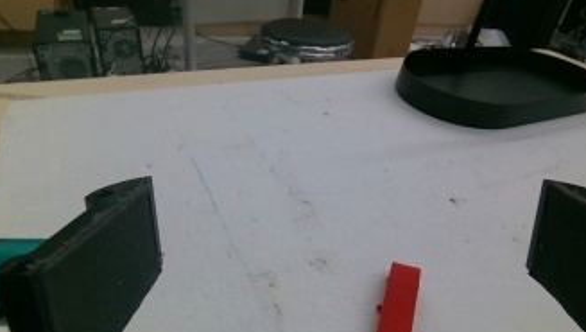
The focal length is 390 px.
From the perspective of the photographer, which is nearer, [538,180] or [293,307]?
[293,307]

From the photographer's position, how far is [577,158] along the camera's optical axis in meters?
0.373

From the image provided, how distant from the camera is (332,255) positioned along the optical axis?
23.3cm

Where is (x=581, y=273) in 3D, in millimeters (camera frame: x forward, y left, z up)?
(79, -61, -23)

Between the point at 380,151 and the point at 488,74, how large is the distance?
308 millimetres

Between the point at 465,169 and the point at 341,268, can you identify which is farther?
the point at 465,169

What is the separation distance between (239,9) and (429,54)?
1575 mm

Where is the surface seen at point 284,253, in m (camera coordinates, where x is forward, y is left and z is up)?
(0.230, 0.005, -0.052)

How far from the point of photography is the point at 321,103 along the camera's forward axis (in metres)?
0.415

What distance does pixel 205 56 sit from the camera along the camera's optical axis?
7.259ft

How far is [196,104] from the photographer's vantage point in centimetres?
38.0

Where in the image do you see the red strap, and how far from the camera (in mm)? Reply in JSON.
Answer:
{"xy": [395, 322], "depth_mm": 189}

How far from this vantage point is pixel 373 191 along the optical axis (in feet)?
0.963

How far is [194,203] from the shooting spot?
0.846ft

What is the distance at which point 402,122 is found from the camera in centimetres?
39.5

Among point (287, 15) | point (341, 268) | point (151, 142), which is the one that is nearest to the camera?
point (341, 268)

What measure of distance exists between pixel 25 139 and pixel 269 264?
0.703 feet

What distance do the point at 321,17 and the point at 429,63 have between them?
89.17 inches
